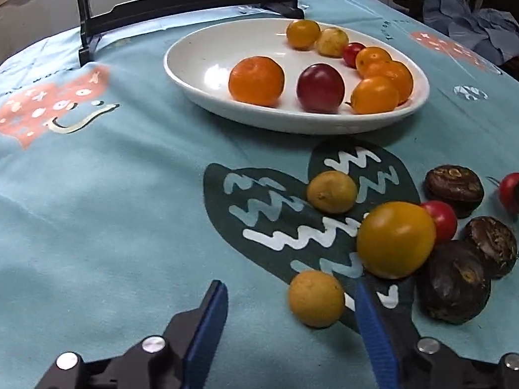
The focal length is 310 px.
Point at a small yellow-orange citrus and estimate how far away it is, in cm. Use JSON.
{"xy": [316, 297], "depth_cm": 12.8}
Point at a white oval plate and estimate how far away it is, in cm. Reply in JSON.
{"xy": [201, 77], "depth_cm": 27.3}
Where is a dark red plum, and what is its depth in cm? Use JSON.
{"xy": [320, 87], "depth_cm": 22.1}
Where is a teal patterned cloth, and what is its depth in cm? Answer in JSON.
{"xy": [41, 216], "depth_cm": 15.8}
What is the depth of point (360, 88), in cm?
22.7
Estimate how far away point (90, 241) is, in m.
0.15
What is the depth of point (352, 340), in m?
0.13
